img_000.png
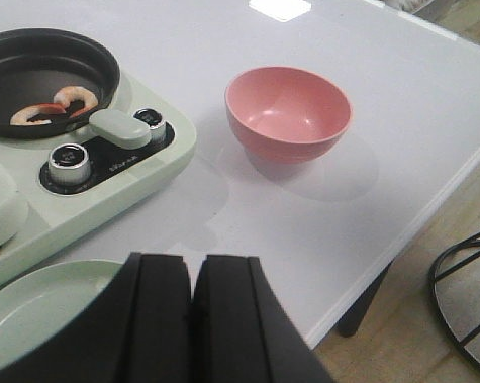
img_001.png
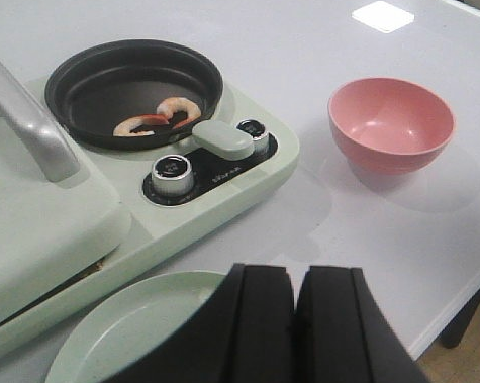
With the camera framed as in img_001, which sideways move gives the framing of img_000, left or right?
right
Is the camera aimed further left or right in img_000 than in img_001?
right
